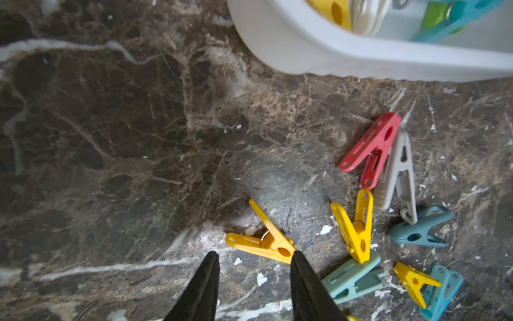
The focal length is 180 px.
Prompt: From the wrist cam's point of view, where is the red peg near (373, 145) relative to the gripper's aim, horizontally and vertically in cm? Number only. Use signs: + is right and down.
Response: [+8.7, -3.8]

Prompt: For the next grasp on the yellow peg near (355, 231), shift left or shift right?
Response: right

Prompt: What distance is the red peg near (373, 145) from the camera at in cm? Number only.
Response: 13.1

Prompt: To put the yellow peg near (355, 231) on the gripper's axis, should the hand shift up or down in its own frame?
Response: down

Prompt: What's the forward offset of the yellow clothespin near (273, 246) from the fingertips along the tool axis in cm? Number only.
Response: 2.2

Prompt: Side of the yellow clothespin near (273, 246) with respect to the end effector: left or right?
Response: right

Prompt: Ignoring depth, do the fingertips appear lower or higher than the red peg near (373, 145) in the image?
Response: lower

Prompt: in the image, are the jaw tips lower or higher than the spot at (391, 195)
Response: lower

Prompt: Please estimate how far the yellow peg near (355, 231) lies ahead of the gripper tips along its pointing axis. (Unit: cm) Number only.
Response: 3.9

